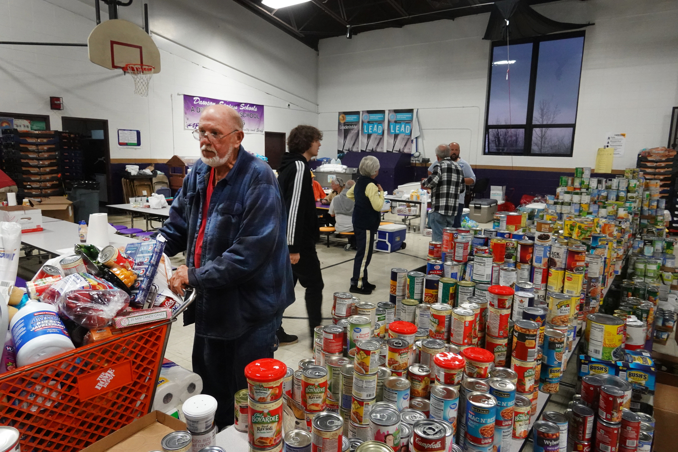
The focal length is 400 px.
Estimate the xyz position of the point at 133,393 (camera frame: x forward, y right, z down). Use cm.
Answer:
(117, -60, 49)

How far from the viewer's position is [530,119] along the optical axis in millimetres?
10758

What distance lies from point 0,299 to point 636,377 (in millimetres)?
2581

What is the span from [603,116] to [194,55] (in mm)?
10410

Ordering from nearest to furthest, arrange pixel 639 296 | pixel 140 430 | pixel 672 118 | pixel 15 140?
pixel 140 430, pixel 639 296, pixel 15 140, pixel 672 118

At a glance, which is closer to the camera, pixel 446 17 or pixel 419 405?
pixel 419 405

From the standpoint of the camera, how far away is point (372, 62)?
13.1 m

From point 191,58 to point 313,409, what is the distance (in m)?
11.1

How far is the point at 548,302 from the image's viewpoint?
202 centimetres

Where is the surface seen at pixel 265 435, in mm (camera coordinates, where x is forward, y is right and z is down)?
(977, -178, 511)

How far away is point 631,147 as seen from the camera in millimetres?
9430

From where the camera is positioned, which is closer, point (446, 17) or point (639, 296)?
point (639, 296)

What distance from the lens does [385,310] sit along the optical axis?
1.81 m

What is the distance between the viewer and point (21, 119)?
298 inches

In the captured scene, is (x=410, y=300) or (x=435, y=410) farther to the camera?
(x=410, y=300)

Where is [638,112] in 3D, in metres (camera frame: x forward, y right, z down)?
(9.33, 6.97, -2.64)

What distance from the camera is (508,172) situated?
11.1 metres

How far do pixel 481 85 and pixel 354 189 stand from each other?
8330 mm

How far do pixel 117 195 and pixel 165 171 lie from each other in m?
1.31

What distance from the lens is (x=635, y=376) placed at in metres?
1.99

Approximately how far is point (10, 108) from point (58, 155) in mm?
1075

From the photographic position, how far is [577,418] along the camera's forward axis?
1495 mm

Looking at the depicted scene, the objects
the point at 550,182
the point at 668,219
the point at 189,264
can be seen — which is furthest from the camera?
the point at 550,182
